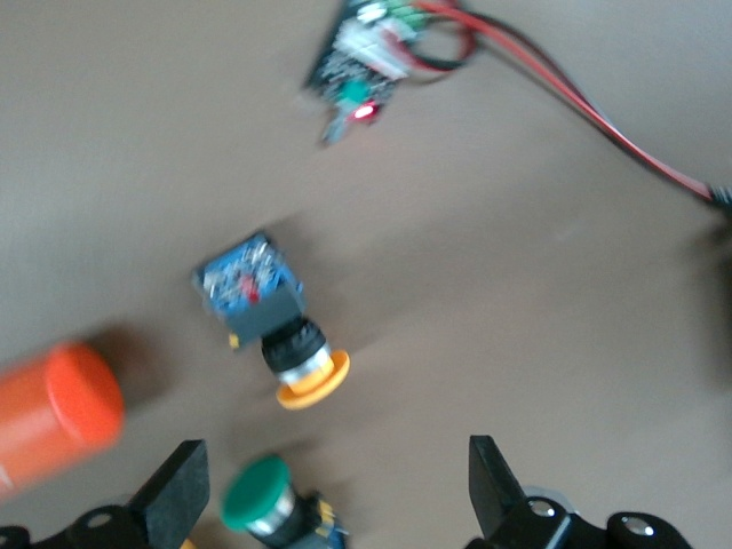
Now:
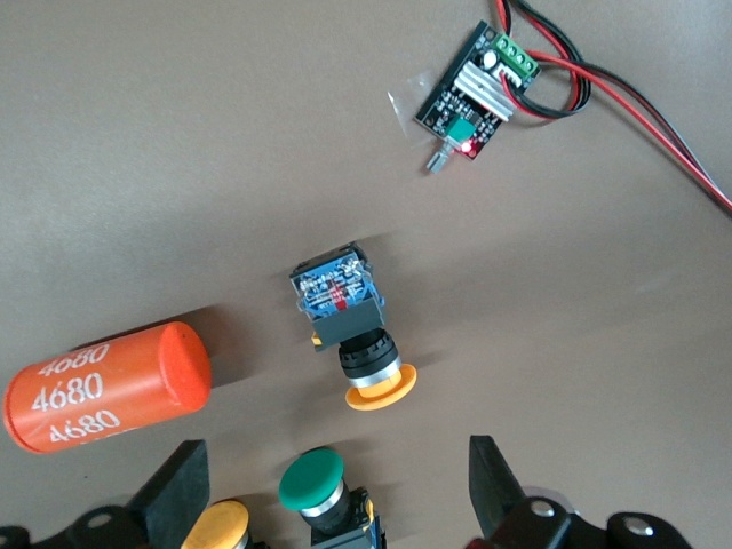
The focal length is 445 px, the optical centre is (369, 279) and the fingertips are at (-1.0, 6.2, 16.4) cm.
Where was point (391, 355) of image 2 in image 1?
[318, 342]
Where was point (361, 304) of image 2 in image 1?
[276, 292]
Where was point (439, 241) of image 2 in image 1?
[352, 215]
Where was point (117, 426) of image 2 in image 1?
[8, 483]
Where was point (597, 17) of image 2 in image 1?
out of view
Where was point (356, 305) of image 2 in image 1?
[270, 294]
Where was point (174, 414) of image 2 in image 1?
[79, 455]
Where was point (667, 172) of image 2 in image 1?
[564, 116]
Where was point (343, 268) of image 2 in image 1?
[250, 254]
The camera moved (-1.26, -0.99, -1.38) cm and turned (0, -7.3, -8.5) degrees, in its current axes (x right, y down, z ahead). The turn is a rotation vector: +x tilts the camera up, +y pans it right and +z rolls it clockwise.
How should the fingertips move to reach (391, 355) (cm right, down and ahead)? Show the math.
In image 1: (318, 342)
Lens distortion: small
Without the rotation = (318, 342) rotated by (0, 7.3, 8.5) degrees = (366, 338)
Parallax in x = 366 − 391 = -25 px
Pixels from centre = 366 − 369 = -3 px
Depth = (focal length × move right − pixels from centre × move ahead) ÷ parallax = (445 × (-1.26) − (-3) × (-1.38)) ÷ (-25) = (-560.7 − 4.14) ÷ (-25) = -564.84 ÷ (-25) = 22.6 cm
Right of the camera = (x − centre x) × depth ÷ focal length = (391 − 369) × 22.6 ÷ 445 = 1.1 cm
Down from the camera = (y − centre y) × depth ÷ focal length = (355 − 279) × 22.6 ÷ 445 = 3.9 cm
Offset = (right, down, depth) − fingertips = (1.1, 3.9, 22.6) − (-1.0, 6.2, 16.4) = (2.1, -2.3, 6.2) cm
Would closing now pinch that exact spot? no
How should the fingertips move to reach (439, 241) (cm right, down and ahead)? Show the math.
In image 1: (352, 215)
Lens distortion: small
Without the rotation = (352, 215) rotated by (0, 7.3, 8.5) degrees = (418, 217)
Parallax in y = 217 − 241 = -24 px
Pixels from centre = 217 − 279 = -62 px
Depth = (focal length × move down − pixels from centre × move ahead) ÷ parallax = (445 × (-0.99) − (-62) × (-1.38)) ÷ (-24) = (-440.55 − 85.56) ÷ (-24) = -526.11 ÷ (-24) = 21.9 cm
Right of the camera = (x − centre x) × depth ÷ focal length = (439 − 369) × 21.9 ÷ 445 = 3.4 cm
Down from the camera = (y − centre y) × depth ÷ focal length = (241 − 279) × 21.9 ÷ 445 = -1.9 cm
Offset = (right, down, depth) − fingertips = (3.4, -1.9, 21.9) − (-1.0, 6.2, 16.4) = (4.4, -8.1, 5.5) cm
Would closing now pinch that exact spot? no
